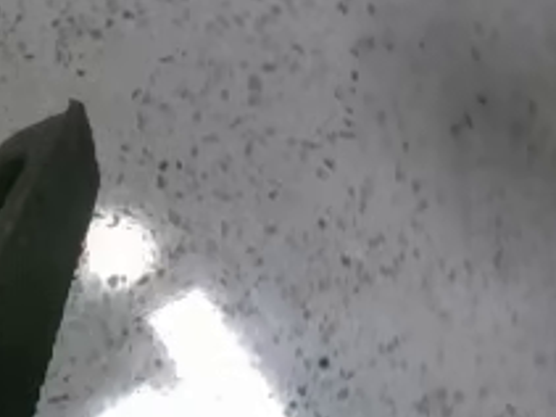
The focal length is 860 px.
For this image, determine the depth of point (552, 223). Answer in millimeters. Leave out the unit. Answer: 250
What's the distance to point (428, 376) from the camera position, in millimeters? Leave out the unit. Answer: 258
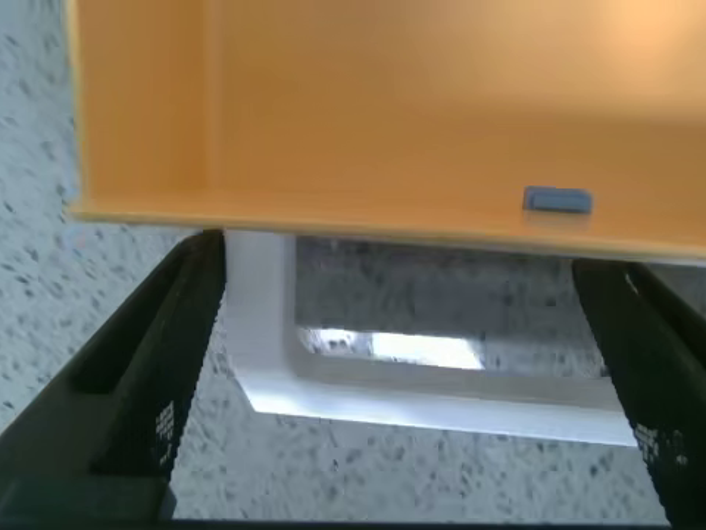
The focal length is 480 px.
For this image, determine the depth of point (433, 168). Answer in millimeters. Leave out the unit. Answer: 139
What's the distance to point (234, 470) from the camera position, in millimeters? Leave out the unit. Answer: 181
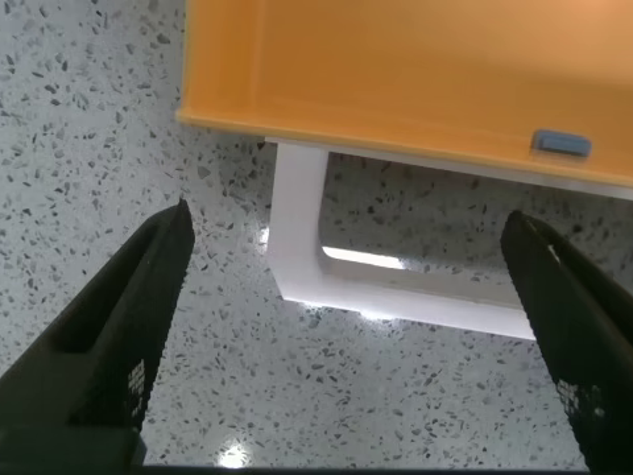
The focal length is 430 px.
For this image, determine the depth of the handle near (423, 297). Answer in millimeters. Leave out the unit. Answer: 136
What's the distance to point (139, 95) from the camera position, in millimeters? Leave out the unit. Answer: 156
